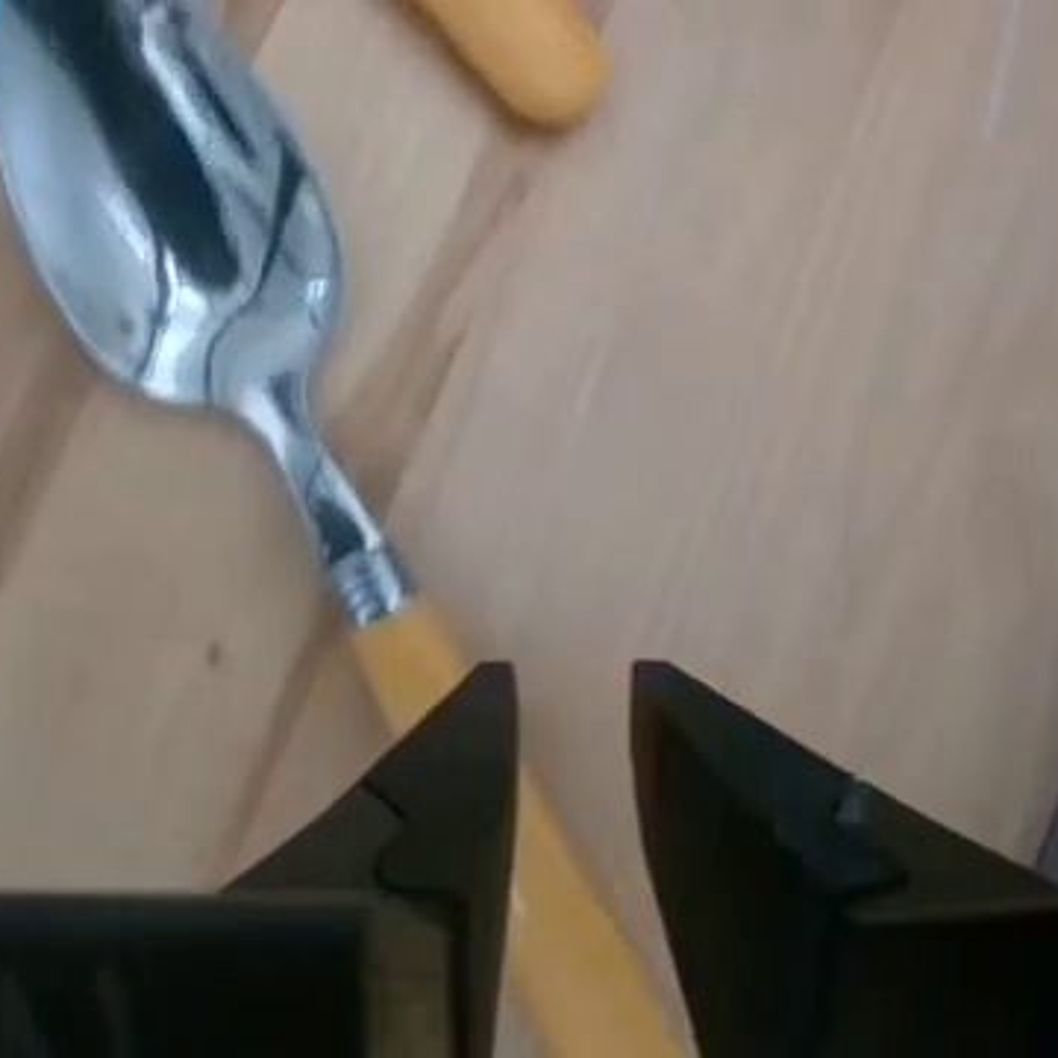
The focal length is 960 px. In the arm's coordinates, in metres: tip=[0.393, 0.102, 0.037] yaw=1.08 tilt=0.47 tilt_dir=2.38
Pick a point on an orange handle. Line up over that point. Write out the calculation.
Orange handle: pixel (412, 668)
Spot straight below the gripper: (511, 675)
Offset right in the image ≈ -0.017 m
Offset up in the image ≈ 0.001 m
Image right, in the arm's axes = (cos(yaw), sin(yaw)) = (cos(1.08), sin(1.08)) = (0.471, 0.882)
Image up, in the arm's axes = (-sin(yaw), cos(yaw)) = (-0.882, 0.471)
Move = offset right × image right + offset up × image up = -0.017 × (0.471, 0.882) + 0.001 × (-0.882, 0.471) = (-0.009, -0.015) m
Target = tip + move = (0.393, 0.102) + (-0.009, -0.015) = (0.384, 0.087) m
Length of the move = √((-0.009)² + (-0.015)²) = 0.017 m
Lined up before moving (within 0.02 m)? 0.017 < 0.02, so yes
